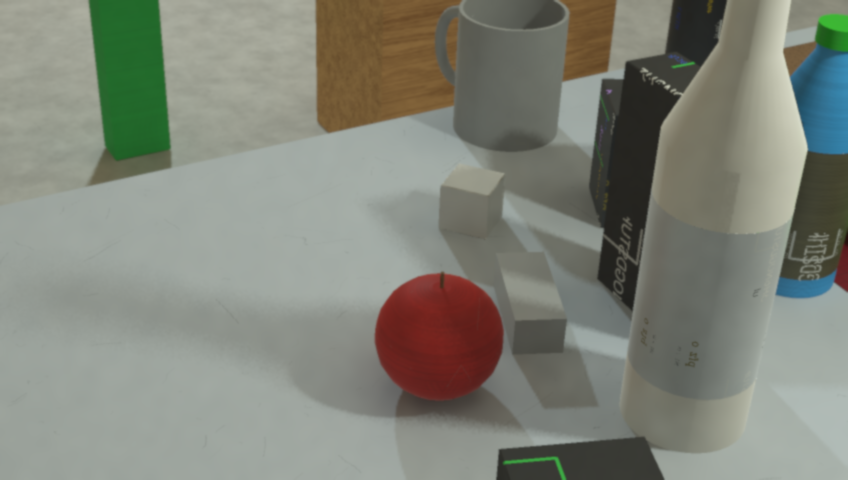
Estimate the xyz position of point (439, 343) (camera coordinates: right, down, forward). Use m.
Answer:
(0.009, 0.059, 0.715)

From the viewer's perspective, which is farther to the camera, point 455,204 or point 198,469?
point 455,204

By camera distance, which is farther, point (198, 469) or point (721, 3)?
point (721, 3)

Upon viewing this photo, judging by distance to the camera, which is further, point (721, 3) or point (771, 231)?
point (721, 3)

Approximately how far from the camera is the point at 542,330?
0.792 m

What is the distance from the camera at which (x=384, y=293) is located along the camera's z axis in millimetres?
854

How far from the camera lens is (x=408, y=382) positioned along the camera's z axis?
73.1 cm

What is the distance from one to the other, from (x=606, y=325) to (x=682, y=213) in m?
0.192

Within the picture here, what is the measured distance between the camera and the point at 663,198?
663mm

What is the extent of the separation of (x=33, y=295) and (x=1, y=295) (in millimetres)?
21

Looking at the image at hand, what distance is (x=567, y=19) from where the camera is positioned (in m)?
1.005

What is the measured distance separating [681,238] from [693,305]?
0.040m

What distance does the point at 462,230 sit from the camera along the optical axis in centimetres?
92.0

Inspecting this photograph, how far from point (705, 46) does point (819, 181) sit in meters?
0.313

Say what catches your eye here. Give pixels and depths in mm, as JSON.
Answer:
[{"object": "cube", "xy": [471, 201], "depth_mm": 905}, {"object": "block", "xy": [529, 303], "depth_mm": 802}]

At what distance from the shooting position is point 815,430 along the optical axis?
0.747 m

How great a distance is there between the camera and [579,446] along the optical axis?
0.681m

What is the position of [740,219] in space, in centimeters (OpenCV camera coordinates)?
(16.3, -1.1, 64.2)
